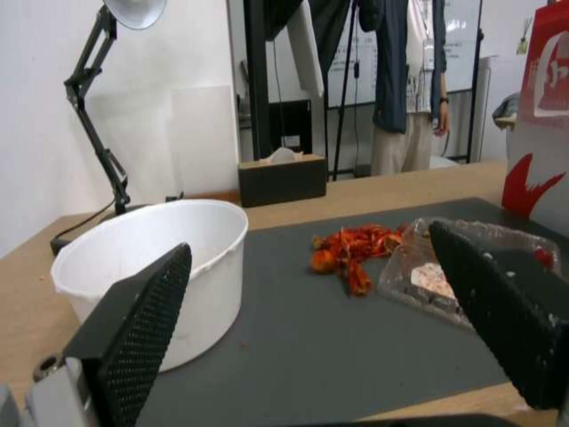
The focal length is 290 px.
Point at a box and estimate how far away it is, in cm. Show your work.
Pixel: (265, 184)
Edge pixels: (239, 186), (327, 174)
Apparent size = sqrt((327 - 239)**2 + (186 - 174)**2) = 89 px
Real size ~ 23.0 cm
Distance = focal length * real size / apparent size = 290 * 23.0 / 89 = 74.9 cm
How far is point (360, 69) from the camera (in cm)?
266.9
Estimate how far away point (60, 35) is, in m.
0.68
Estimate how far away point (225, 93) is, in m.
0.74
